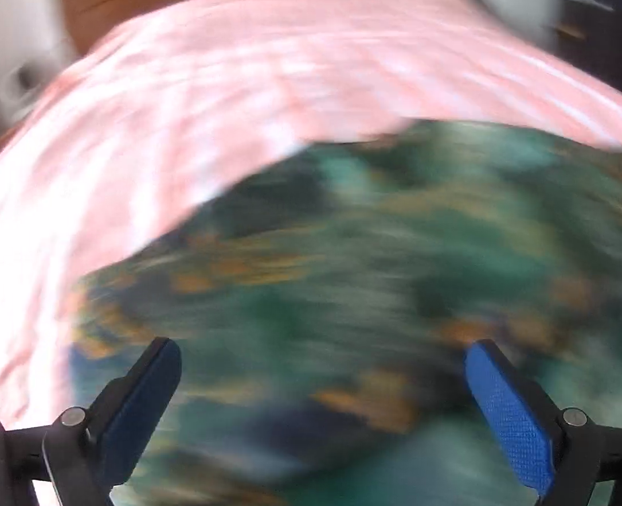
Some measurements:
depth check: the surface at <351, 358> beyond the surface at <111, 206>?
no
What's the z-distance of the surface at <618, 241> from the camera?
about 18.3 centimetres
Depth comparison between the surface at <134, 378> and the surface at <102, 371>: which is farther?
the surface at <102, 371>
